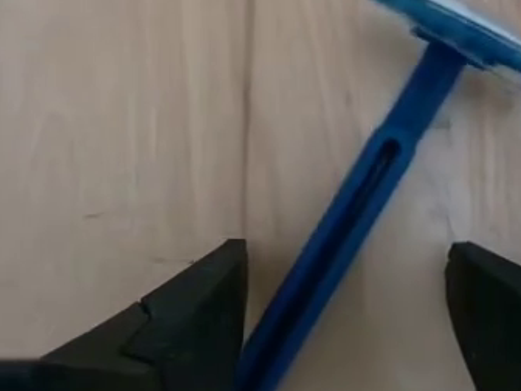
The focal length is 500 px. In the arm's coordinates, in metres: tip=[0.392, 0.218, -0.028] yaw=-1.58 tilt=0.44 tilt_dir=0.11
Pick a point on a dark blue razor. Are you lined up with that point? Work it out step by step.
Dark blue razor: pixel (386, 186)
Going straight down, the gripper lands at: (344, 258)
Gap right in the picture: about 0.010 m
Gap up in the picture: about 0.016 m
Picture right, in the arm's axes = (cos(yaw), sin(yaw)) = (cos(-1.58), sin(-1.58)) = (-0.009, -1.000)
Picture up, in the arm's axes = (-sin(yaw), cos(yaw)) = (1.000, -0.009)
Move = gap right * picture right + gap up * picture up = 0.010 * (-0.009, -1.000) + 0.016 * (1.000, -0.009) = (0.016, -0.010) m
New position = tip + move = (0.392, 0.218) + (0.016, -0.010) = (0.408, 0.208) m
Length of the move = sqrt(0.016^2 + (-0.010)^2) = 0.019 m
Lined up (within 0.02 m)? 0.019 < 0.02, so yes
